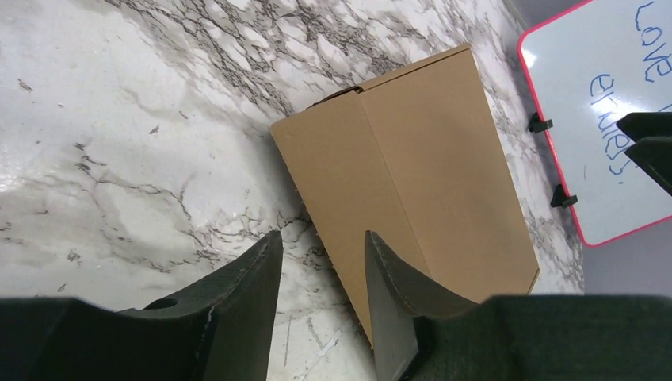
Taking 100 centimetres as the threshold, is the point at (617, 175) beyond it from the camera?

no

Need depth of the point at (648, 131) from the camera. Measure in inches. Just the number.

10.1

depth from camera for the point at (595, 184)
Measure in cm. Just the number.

60.3

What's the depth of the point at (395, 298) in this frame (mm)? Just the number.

78

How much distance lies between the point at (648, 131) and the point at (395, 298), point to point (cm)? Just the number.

29.3

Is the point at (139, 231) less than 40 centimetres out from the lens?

yes

